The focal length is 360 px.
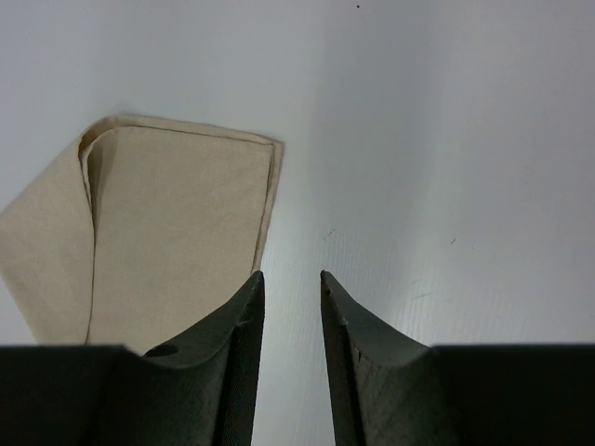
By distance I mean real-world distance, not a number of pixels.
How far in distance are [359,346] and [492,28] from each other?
1.029 ft

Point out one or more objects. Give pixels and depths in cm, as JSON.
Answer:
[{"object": "napkin", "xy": [172, 223], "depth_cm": 36.7}]

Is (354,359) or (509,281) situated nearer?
(354,359)

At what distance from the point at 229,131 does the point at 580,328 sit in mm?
344

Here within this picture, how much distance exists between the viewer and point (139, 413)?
0.143 feet

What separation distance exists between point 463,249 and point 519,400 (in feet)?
0.97

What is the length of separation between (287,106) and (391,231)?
0.482 feet

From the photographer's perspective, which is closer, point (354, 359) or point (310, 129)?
point (354, 359)

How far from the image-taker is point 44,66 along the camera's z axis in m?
0.39

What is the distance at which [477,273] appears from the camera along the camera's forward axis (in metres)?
0.30

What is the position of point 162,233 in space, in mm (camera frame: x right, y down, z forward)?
(-136, 10, 371)

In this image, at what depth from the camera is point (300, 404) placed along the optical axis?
353 mm

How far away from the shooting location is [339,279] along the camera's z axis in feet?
1.09

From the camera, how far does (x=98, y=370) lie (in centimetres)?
3.7

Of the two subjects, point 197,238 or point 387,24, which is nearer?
point 387,24

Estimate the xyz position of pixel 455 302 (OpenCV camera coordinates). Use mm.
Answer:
(137, 68, 311)

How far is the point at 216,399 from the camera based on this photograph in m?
0.07

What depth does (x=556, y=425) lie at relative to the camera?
0.111 ft
